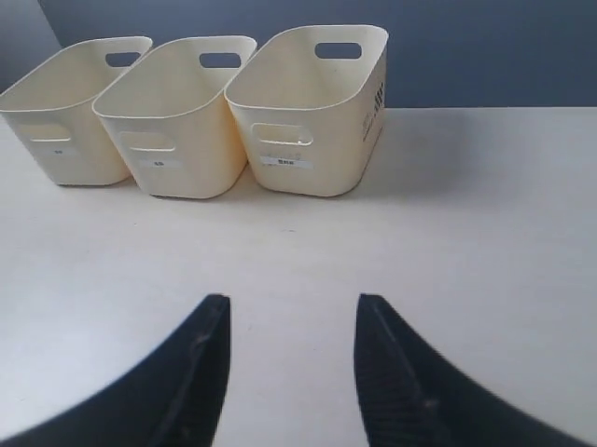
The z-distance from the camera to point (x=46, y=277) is 58cm.
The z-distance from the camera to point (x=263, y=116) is 54cm.
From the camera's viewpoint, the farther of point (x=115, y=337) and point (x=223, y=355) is point (x=115, y=337).
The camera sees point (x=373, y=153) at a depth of 67cm.
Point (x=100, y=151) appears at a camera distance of 67cm.
